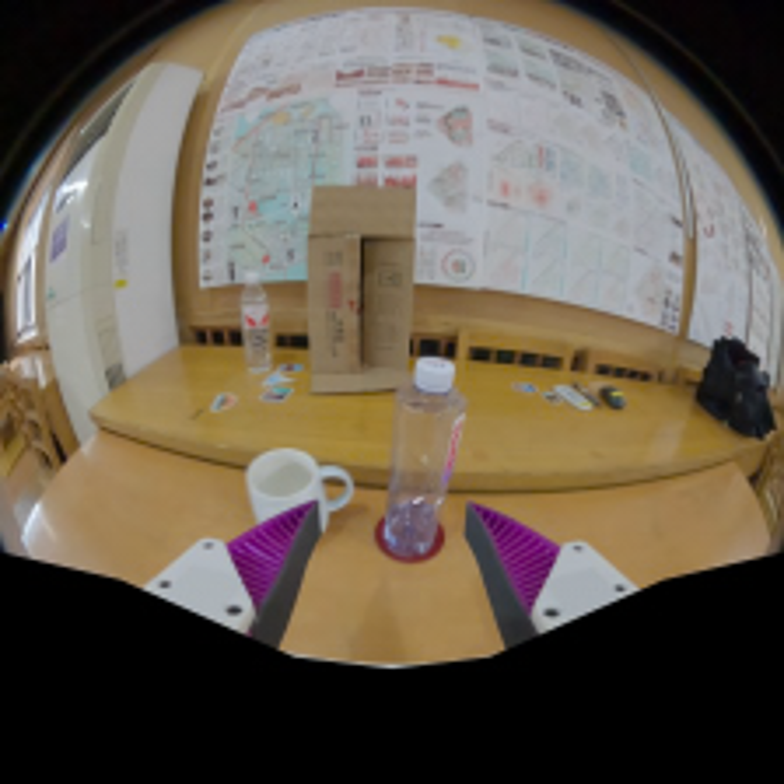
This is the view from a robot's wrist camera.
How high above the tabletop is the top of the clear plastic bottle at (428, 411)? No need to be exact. Its top is 235 mm up.
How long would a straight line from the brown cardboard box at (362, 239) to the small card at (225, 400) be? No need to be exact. About 425 mm, straight-line.
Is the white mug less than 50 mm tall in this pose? No
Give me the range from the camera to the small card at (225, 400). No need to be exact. 537 mm from the camera.
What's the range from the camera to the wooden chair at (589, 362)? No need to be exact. Somewhere near 806 mm.
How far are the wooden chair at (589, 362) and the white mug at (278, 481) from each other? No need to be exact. My estimate is 904 mm.
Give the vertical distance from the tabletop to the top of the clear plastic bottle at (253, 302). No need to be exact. It reaches 258 mm.
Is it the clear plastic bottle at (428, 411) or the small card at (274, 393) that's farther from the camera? The small card sits farther back.
